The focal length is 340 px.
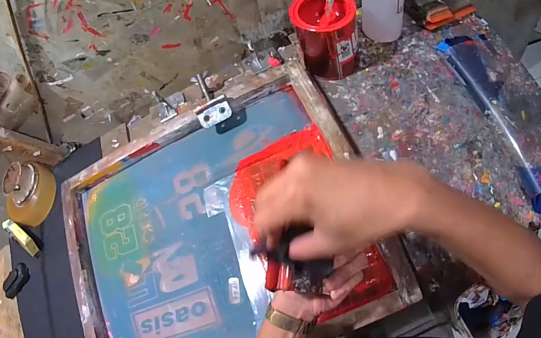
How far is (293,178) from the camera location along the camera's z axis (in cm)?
23.9

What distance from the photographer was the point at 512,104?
1.666 feet

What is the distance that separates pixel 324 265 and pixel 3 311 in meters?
0.84

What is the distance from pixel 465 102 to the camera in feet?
1.76

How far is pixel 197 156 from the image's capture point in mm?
618

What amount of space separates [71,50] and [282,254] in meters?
0.54

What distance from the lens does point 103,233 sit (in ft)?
1.98

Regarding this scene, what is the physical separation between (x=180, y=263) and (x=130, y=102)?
39.4 centimetres

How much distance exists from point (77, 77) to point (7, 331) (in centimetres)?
67.2

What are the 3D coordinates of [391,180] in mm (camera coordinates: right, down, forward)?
(87, 7, 233)

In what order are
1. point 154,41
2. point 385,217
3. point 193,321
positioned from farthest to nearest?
1. point 154,41
2. point 193,321
3. point 385,217

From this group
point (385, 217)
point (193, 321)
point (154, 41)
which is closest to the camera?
point (385, 217)

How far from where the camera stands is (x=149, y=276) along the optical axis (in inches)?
21.56

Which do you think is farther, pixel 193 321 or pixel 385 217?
pixel 193 321

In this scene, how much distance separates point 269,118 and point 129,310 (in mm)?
438

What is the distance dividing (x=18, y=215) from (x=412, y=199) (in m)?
0.82

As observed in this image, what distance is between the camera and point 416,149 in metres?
0.53

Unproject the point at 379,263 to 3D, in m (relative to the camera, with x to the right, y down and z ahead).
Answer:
(0.165, 0.137, 0.469)

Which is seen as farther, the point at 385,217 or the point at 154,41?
the point at 154,41

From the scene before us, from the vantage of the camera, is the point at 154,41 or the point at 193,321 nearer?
the point at 193,321

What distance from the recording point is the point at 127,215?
0.60 m

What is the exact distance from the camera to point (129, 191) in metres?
0.63

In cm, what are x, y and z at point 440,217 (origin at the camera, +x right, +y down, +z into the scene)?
(13.1, 3.5, 23.3)
